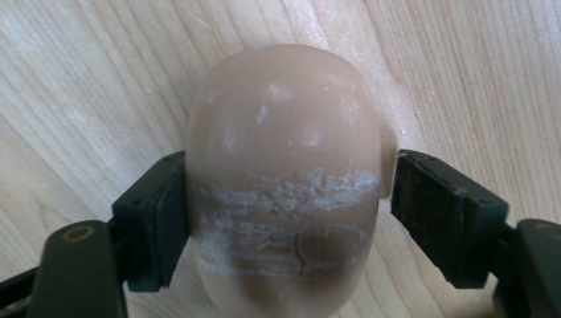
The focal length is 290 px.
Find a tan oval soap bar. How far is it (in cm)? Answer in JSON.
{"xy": [283, 145], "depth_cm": 6.6}
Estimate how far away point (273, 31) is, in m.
0.089
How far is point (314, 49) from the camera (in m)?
0.072
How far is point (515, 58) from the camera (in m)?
0.095
